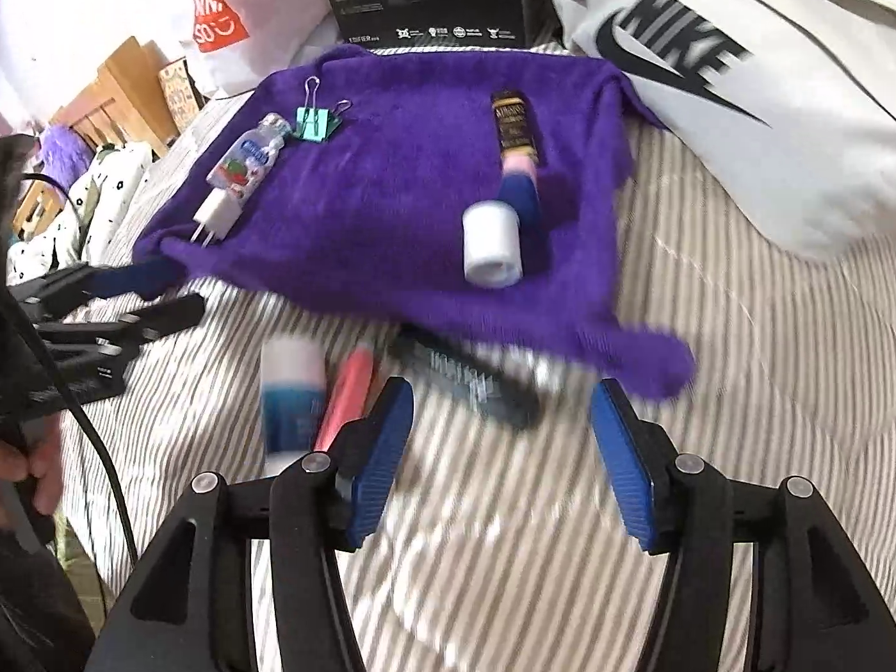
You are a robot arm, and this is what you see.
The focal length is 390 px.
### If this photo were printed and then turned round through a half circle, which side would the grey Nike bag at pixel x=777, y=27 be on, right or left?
left

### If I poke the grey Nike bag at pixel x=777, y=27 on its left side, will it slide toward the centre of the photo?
no

